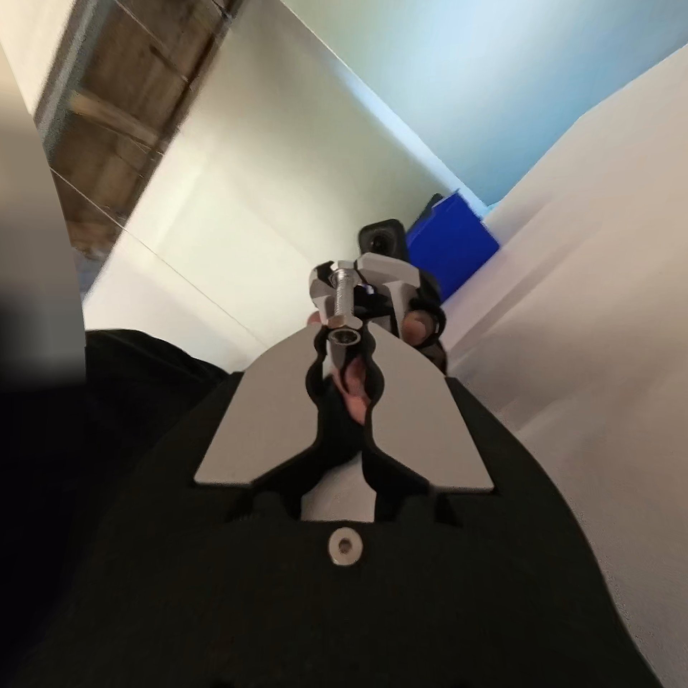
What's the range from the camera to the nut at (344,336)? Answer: 0.139 metres
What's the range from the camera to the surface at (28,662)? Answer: 0.178 metres
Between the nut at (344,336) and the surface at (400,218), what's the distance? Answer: 1.312 metres
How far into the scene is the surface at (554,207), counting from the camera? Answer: 0.347 metres
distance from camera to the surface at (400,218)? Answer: 1.298 metres
